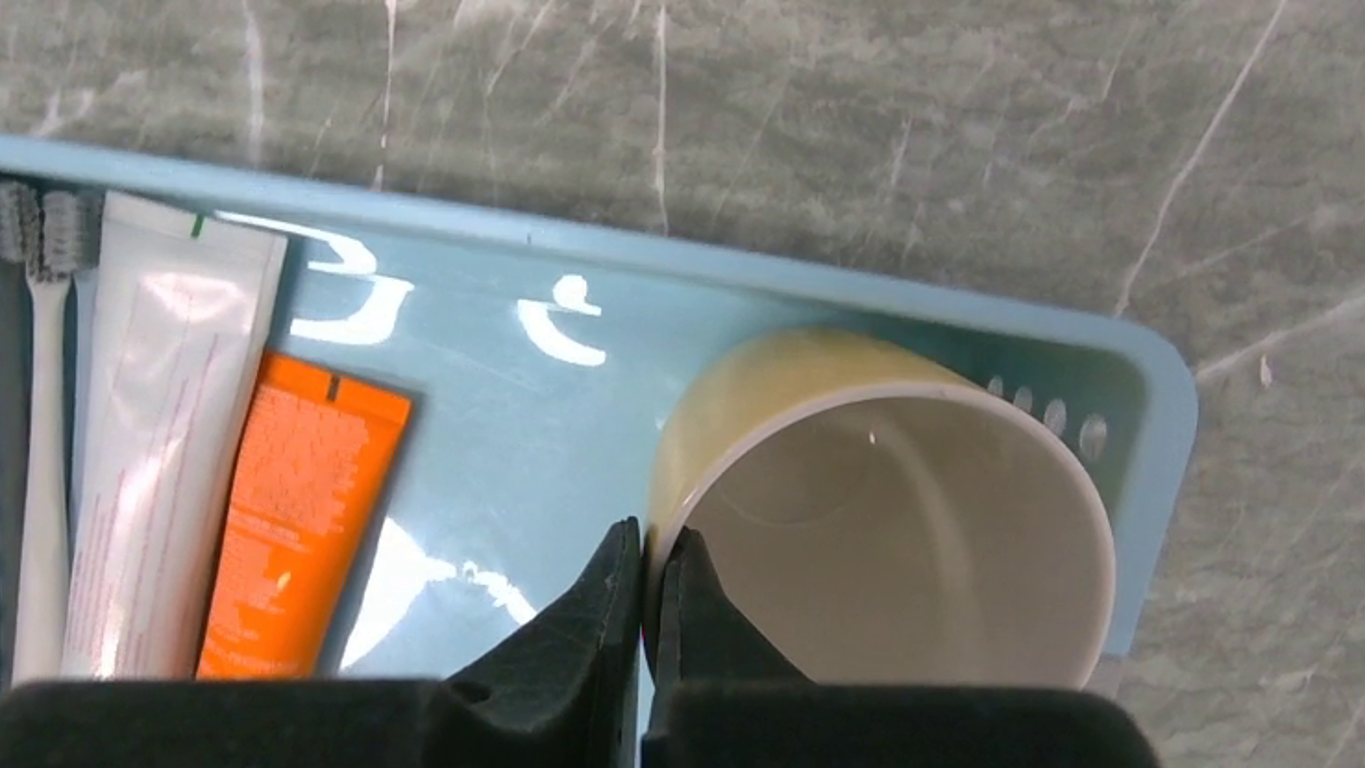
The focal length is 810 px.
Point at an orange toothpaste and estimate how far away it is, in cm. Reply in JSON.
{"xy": [289, 509], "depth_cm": 22.1}
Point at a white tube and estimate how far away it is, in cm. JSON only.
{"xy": [169, 426], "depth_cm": 21.4}
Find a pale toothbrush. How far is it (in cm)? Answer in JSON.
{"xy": [39, 463], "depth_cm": 22.0}
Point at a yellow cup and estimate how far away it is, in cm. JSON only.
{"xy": [890, 500], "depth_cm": 19.6}
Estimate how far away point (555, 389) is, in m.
0.229
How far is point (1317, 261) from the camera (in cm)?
22.4
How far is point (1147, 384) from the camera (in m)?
0.146
